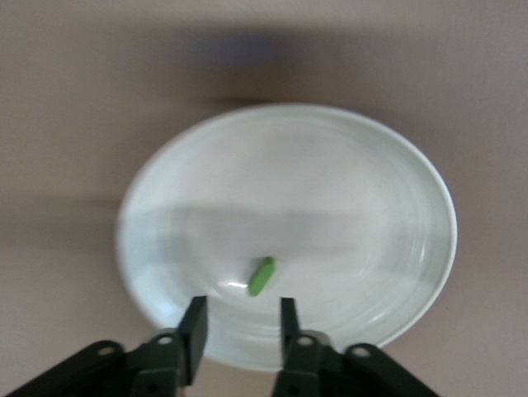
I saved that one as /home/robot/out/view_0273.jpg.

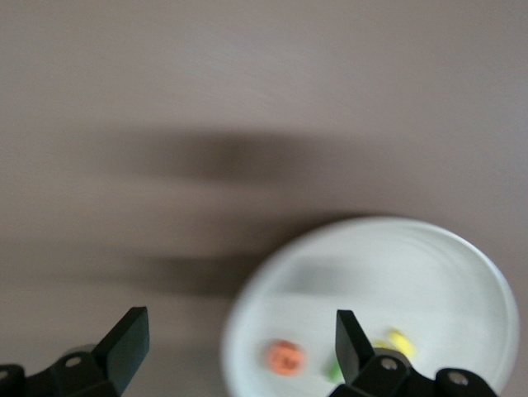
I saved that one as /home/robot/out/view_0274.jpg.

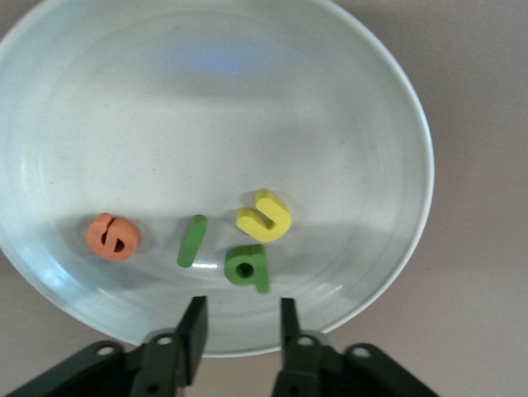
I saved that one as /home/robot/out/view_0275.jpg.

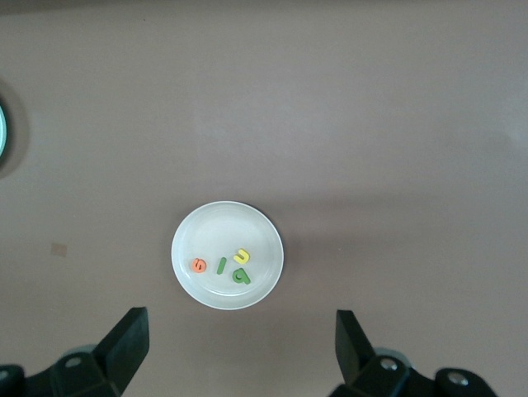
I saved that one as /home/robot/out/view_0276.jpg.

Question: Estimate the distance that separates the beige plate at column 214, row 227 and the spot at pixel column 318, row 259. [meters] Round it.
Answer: 0.20 m

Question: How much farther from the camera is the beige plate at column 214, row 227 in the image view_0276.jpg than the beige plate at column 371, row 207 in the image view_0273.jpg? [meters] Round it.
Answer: 0.39 m

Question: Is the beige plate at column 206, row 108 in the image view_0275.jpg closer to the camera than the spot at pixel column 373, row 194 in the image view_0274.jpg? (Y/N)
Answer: Y

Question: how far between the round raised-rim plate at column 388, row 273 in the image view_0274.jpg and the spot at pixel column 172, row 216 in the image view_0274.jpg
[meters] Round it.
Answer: 0.16 m

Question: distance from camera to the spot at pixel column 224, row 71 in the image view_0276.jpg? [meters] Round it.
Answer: 0.55 m

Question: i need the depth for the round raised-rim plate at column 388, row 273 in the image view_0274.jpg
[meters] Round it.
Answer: 0.23 m

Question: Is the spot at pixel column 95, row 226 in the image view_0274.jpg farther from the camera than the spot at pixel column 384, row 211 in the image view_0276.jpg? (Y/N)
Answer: N

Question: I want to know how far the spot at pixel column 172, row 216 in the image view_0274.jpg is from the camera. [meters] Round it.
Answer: 0.22 m

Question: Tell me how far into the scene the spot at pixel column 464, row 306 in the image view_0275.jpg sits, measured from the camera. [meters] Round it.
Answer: 0.22 m

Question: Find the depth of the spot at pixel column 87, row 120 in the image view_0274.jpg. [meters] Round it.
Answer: 0.20 m

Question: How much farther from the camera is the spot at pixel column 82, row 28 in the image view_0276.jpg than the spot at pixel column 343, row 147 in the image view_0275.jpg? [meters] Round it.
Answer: 0.40 m

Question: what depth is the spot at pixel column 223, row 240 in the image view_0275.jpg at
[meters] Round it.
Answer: 0.18 m

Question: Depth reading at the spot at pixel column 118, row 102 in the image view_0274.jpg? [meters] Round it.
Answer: 0.20 m

